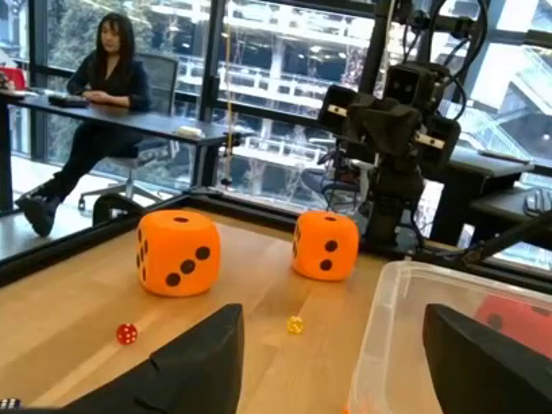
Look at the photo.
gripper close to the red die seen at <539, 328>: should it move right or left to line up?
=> right
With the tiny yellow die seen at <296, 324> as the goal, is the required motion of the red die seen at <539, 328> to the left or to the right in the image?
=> left
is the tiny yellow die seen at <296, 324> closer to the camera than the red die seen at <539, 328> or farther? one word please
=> farther
